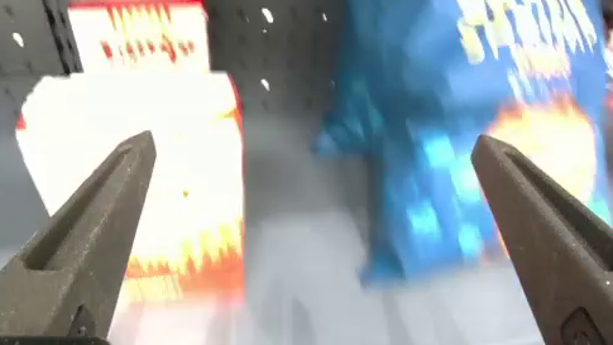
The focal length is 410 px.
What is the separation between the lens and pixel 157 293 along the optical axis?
25.8cm

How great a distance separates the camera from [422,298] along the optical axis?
28.2 cm

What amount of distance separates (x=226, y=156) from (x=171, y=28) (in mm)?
229

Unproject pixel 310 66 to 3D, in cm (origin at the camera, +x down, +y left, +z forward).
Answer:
(-11.7, -0.4, 44.6)

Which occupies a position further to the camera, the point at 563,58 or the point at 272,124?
the point at 272,124

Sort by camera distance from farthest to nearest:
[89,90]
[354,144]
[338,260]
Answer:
[354,144] > [338,260] > [89,90]

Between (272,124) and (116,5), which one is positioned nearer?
(116,5)

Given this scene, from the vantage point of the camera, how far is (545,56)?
258 millimetres

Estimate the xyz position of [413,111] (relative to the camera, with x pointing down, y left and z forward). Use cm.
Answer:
(-4.1, -7.2, 27.6)

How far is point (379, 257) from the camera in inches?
11.55

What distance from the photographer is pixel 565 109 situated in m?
0.262

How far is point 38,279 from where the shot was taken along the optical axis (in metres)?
0.069

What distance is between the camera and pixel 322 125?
0.413 meters

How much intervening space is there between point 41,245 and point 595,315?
0.103 m

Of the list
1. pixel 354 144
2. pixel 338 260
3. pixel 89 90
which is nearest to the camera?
pixel 89 90

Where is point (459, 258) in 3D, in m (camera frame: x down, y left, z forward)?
(0.055, -0.099, 0.271)

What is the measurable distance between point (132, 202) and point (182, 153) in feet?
0.325

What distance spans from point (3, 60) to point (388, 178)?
378 millimetres

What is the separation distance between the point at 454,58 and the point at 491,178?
0.162 meters

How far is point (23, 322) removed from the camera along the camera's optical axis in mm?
62

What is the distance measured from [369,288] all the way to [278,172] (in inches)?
5.49

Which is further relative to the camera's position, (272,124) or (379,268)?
(272,124)

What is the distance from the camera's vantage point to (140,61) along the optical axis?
1.248 ft
